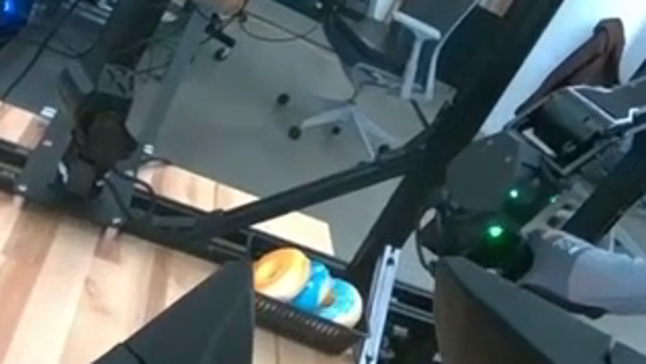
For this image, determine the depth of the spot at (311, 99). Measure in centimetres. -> approximately 380.8 centimetres
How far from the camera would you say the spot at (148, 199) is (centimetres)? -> approximately 81.4 centimetres
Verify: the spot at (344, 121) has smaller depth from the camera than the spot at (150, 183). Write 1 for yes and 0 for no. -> 0
